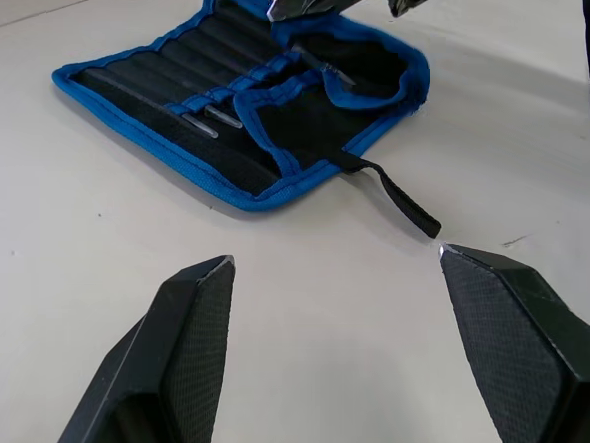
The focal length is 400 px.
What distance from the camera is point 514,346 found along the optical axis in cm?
6.5

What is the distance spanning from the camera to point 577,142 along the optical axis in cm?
24.1

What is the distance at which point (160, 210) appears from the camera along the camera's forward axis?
172 mm

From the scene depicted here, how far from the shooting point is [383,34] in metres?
0.271

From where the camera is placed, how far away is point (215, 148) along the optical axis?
0.197m

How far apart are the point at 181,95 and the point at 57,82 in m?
0.066

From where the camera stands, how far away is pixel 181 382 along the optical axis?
0.061m

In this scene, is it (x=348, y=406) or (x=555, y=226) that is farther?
(x=555, y=226)

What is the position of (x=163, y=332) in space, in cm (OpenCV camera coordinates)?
(-2.1, 1.8, 6.4)

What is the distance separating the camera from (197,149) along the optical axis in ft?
0.640

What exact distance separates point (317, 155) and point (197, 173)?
0.203 ft

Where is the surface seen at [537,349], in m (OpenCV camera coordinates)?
(0.038, 0.020, 0.060)

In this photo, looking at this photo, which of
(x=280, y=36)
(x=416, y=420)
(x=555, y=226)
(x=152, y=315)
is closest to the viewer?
(x=152, y=315)

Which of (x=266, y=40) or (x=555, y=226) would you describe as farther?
(x=266, y=40)

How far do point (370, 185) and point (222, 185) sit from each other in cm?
7.4

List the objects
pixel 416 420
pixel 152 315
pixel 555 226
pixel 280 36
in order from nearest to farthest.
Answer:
pixel 152 315 < pixel 416 420 < pixel 555 226 < pixel 280 36

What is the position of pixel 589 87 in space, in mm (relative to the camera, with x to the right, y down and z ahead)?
(229, -104, 299)

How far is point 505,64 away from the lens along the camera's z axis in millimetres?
303

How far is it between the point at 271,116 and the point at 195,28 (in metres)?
0.110

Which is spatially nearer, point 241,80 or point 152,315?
point 152,315

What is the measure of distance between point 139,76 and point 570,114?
28.2 cm

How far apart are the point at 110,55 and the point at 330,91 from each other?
5.40 inches

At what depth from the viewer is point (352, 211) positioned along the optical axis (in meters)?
0.187
